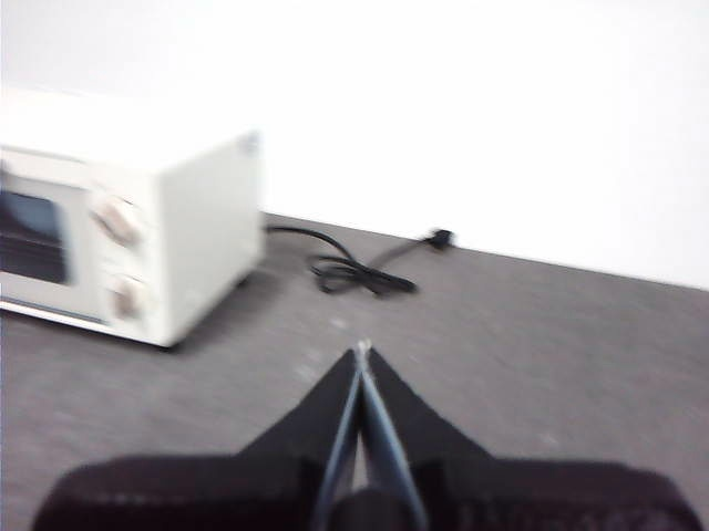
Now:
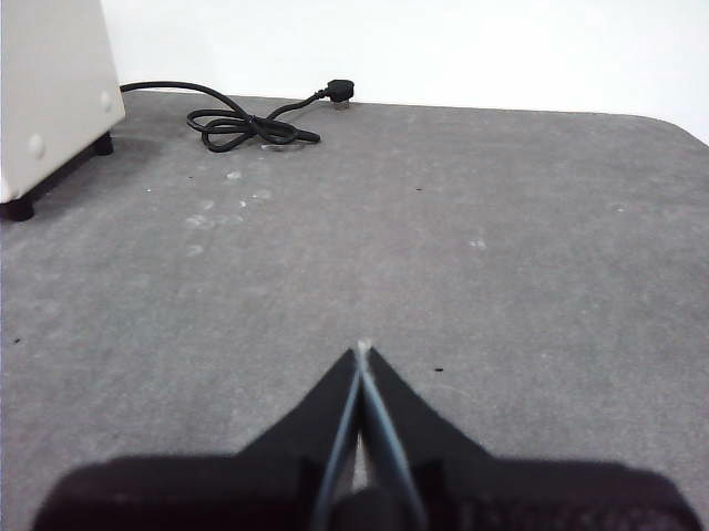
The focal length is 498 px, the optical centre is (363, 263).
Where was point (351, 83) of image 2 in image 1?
[451, 233]
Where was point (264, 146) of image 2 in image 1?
[367, 291]
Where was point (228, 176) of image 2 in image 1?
[333, 323]
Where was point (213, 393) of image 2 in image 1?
out of view
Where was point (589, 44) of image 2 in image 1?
[689, 228]
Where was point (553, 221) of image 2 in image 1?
[627, 426]
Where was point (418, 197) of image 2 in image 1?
[498, 374]
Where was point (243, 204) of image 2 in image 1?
hidden
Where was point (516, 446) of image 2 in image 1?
out of view
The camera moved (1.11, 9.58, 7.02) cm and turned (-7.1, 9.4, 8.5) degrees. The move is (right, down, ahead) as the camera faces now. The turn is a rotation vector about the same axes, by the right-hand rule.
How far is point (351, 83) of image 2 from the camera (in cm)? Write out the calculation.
Match in image 1: (451, 233)
Lens distortion: small
Corrected for the turn = (451, 233) rotated by (7.1, -9.4, -8.5) degrees = (359, 165)
Shift in y = 165 - 83 = 82 px
Pixels from centre = 165 - 263 = -98 px
Depth = (focal length * move down - pixels from centre * move ahead) / shift = (498 * 9.58 - (-98) * 7.02) / 82 = (4770.84 - (-687.96)) / 82 = 5458.8 / 82 = 66.6 cm
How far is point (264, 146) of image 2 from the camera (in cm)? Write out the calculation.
Match in image 1: (367, 291)
Lens distortion: small
Corrected for the turn = (367, 291) rotated by (7.1, -9.4, -8.5) degrees = (284, 234)
Shift in y = 234 - 146 = 88 px
Pixels from centre = 234 - 263 = -29 px
Depth = (focal length * move down - pixels from centre * move ahead) / shift = (498 * 9.58 - (-29) * 7.02) / 88 = (4770.84 - (-203.58)) / 88 = 4974.42 / 88 = 56.5 cm
